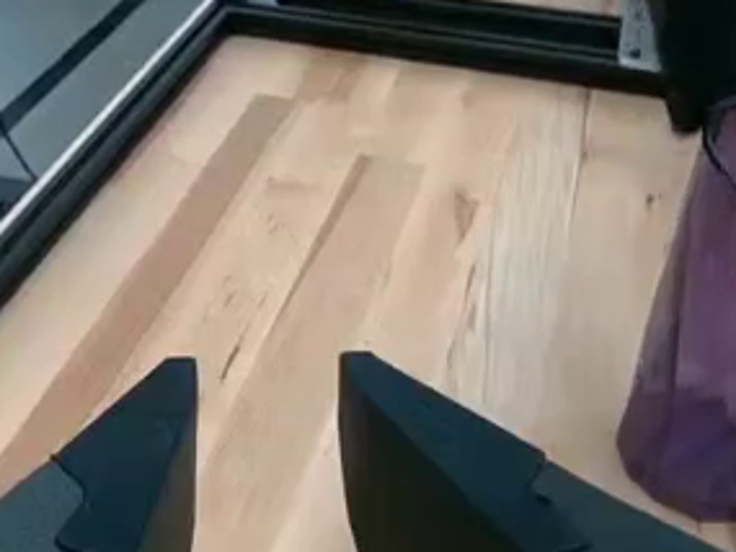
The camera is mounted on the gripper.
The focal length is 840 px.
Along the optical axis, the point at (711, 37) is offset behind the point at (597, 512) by 8.4 inches.
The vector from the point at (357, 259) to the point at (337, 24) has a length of 9.7 inches.
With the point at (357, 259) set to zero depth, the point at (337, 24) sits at 6.4 inches.
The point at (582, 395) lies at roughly 16.5 inches from the camera.
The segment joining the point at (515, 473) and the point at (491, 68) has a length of 23.0 inches.
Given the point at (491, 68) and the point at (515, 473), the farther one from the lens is the point at (491, 68).
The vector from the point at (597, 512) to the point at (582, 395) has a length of 14.2 inches.
